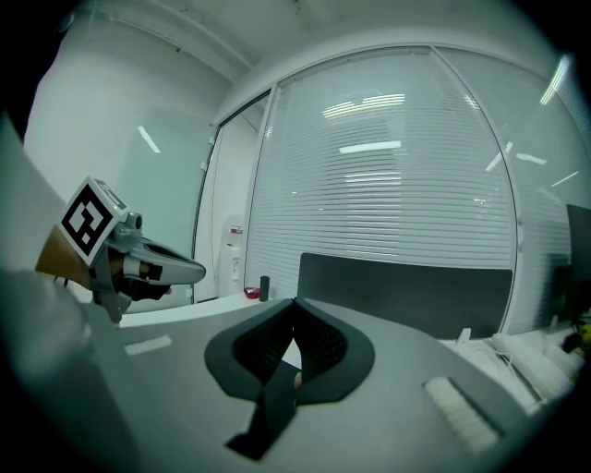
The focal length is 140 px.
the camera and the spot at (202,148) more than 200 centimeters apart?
No.
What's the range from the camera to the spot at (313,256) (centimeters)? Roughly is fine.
Measured from the camera, the spot at (313,256) is 52 centimeters away.
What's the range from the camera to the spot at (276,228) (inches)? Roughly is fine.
The spot at (276,228) sits 27 inches from the camera.
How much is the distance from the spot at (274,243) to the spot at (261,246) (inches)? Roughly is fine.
The vector from the spot at (274,243) to the spot at (261,246) has a length of 3 inches.
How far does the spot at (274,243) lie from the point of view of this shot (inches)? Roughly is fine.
Seen from the camera, the spot at (274,243) lies at a depth of 27 inches.
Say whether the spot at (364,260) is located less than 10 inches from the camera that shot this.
No.
